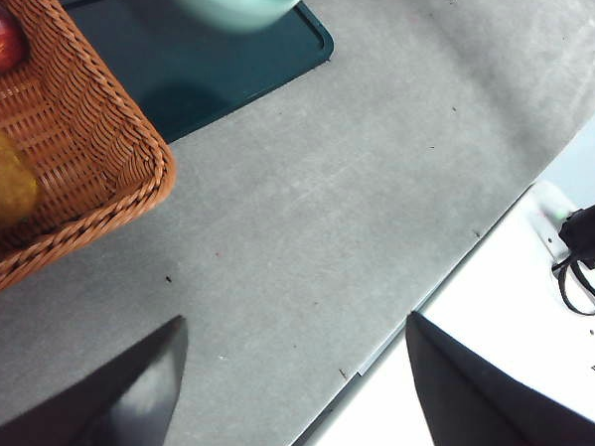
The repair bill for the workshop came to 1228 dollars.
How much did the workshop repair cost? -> 1228 dollars
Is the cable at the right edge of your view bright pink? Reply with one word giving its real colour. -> Black
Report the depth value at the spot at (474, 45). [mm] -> Depth: 609 millimeters.
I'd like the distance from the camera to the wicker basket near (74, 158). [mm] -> Roughly 346 millimeters.
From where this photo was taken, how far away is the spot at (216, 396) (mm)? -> The depth is 329 millimeters.
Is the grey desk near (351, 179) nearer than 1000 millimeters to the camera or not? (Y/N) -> Y
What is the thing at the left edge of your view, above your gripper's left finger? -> A brown wicker basket
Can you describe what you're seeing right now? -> I see a grey surface holding a woven container with rounded items in it, a dark tray and a blurry pale green object, with a white area and a cable off to the right.
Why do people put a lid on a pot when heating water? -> A lid keeps heat in, so the water boils sooner.
